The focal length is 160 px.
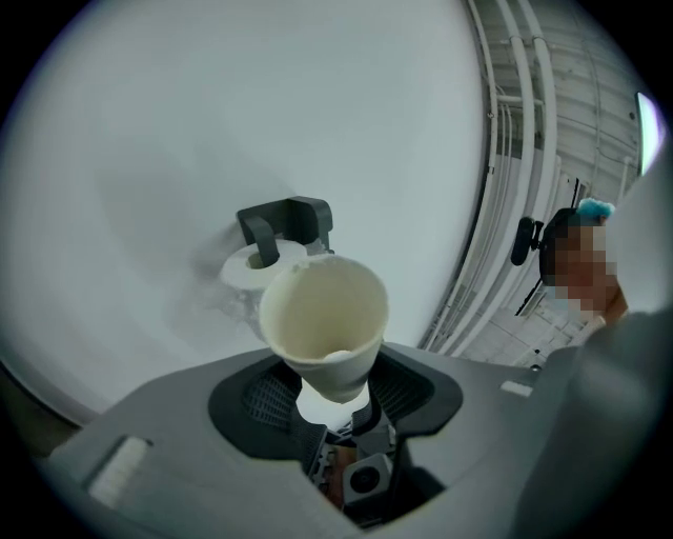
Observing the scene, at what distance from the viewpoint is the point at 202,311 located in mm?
228

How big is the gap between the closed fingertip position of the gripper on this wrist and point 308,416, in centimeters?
103.4

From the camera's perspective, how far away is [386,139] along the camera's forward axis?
0.990 ft

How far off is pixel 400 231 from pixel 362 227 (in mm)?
178

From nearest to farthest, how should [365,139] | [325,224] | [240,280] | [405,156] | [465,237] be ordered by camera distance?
[240,280] → [325,224] → [365,139] → [405,156] → [465,237]

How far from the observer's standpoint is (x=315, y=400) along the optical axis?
2.266 feet

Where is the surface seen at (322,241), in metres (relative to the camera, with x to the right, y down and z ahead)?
(-0.019, -0.036, 0.204)

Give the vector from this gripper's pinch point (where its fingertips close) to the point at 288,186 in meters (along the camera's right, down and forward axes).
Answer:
(-0.087, -0.189, 0.129)

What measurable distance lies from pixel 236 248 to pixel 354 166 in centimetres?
27.3

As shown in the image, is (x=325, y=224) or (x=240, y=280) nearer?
(x=240, y=280)

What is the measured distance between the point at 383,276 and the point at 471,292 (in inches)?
62.67

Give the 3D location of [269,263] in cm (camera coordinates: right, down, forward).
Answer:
(-7.7, -0.6, 17.4)

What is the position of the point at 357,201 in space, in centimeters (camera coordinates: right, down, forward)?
(4.5, -14.9, 33.4)

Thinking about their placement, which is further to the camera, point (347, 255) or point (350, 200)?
point (347, 255)

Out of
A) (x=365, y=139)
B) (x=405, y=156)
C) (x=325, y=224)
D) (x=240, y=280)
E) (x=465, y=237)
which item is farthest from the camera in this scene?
(x=465, y=237)

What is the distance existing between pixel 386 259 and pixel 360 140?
34.9 cm

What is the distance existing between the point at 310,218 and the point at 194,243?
0.179 metres

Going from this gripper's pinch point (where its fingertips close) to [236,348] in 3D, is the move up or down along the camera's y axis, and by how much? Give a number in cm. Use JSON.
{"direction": "down", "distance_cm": 12.8}

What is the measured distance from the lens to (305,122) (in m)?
0.202

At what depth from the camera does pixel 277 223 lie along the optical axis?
245mm

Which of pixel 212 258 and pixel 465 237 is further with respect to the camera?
pixel 465 237

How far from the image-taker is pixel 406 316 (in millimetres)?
954

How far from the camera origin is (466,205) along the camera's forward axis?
0.887m

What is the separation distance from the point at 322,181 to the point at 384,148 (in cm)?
18.7

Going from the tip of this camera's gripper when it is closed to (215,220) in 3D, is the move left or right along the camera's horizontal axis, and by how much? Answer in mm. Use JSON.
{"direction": "left", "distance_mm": 185}

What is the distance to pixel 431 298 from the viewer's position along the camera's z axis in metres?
1.225

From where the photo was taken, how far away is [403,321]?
0.960 meters
